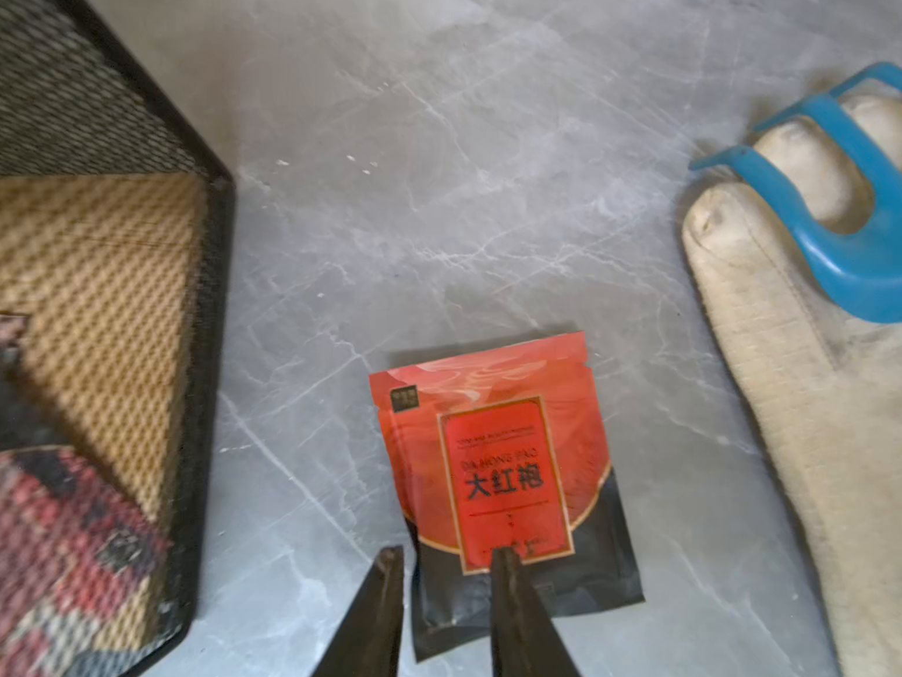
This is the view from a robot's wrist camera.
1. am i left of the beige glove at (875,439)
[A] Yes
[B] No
[A] Yes
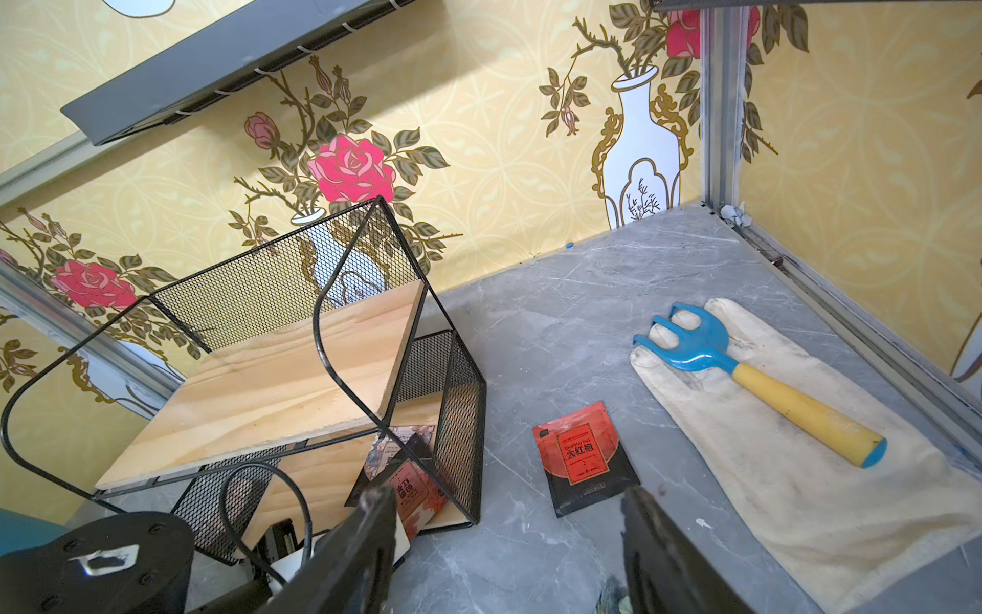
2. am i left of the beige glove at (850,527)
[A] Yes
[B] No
[A] Yes
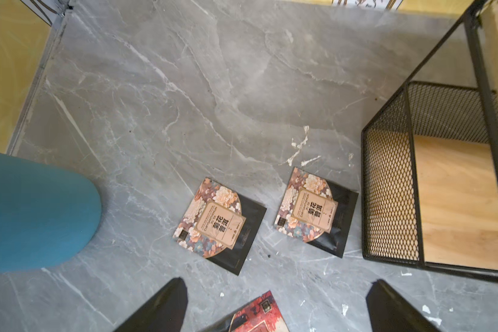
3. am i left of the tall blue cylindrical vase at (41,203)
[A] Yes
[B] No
[B] No
